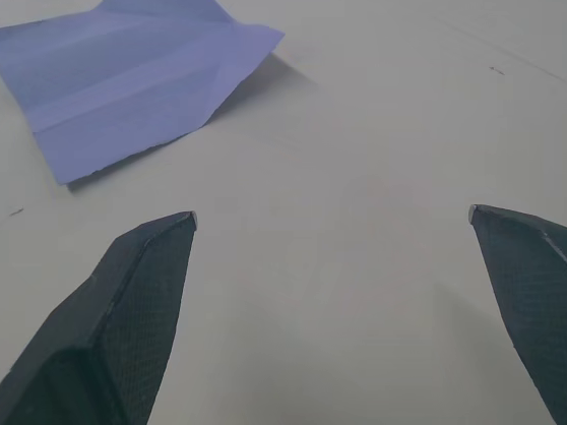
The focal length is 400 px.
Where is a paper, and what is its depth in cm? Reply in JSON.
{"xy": [111, 81], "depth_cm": 21.4}
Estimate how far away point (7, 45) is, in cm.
22.1
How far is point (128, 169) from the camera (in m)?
0.19
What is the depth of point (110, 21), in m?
0.24
